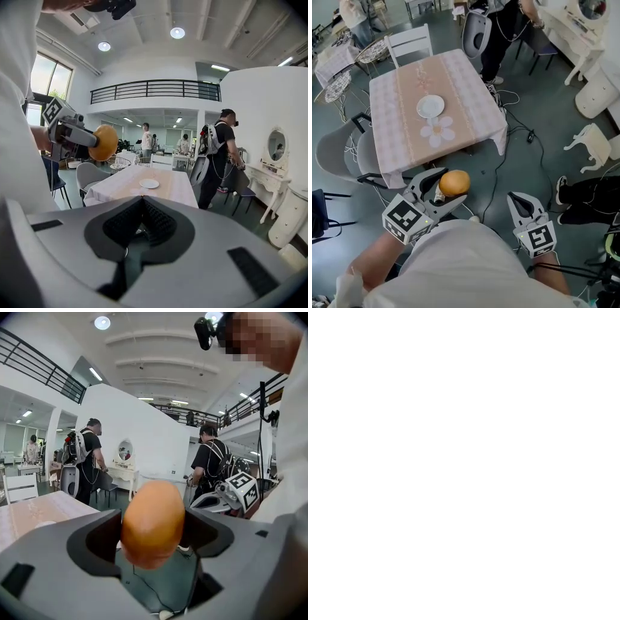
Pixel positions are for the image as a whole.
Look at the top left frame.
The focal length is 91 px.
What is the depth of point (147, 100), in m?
3.455
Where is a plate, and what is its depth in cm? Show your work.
Location: (149, 184)
Endpoints: (139, 183), (159, 183)
Apparent size = 159 − 139 = 20 px
True size ≈ 15.7 cm
Distance = focal length × true size / apparent size = 91 × 15.7 / 20 = 71.4 cm
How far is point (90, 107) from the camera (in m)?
4.205
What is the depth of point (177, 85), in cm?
315.8
